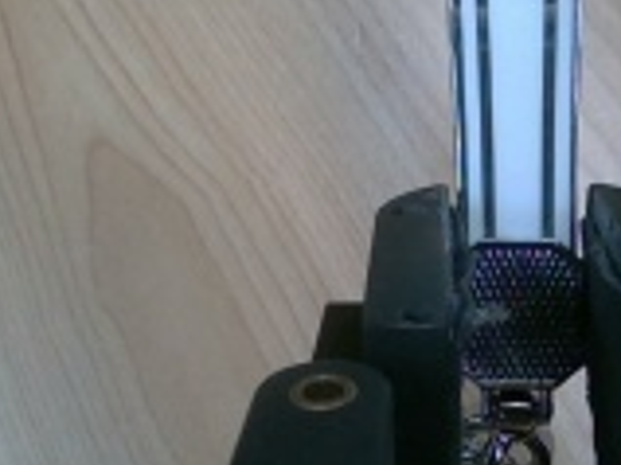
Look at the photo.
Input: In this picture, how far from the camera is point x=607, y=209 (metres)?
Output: 0.092 metres
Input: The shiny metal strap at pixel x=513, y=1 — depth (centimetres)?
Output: 8.6 centimetres
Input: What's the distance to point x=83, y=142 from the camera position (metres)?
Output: 0.181 metres
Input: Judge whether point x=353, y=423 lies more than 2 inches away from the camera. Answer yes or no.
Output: yes
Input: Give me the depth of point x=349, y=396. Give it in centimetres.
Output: 7.2 centimetres
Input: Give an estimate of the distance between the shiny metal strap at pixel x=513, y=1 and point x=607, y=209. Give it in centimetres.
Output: 2.5 centimetres
